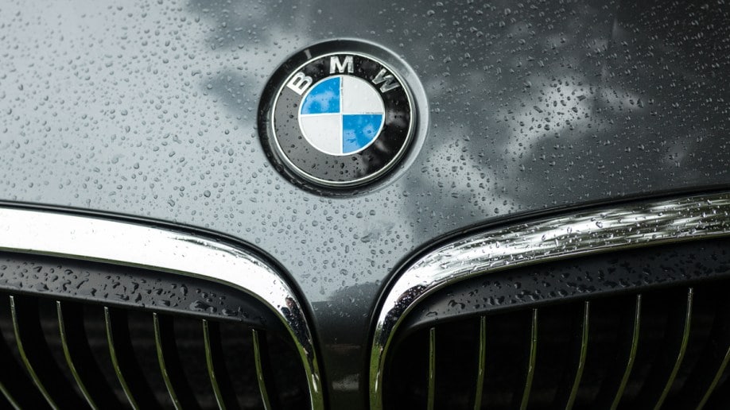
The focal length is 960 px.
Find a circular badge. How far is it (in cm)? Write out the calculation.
Location: (341, 120)
Endpoints: (269, 137), (411, 101)
Size in the image = √((411 − 269)² + (137 − 101)²) = 146 px
Actual size ≈ 8.1 cm
Depth = focal length × actual size / size in the image = 960 × 8.1 / 146 = 53.3 cm
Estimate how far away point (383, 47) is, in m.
0.540
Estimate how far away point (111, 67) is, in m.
0.553
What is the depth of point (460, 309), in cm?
52.7
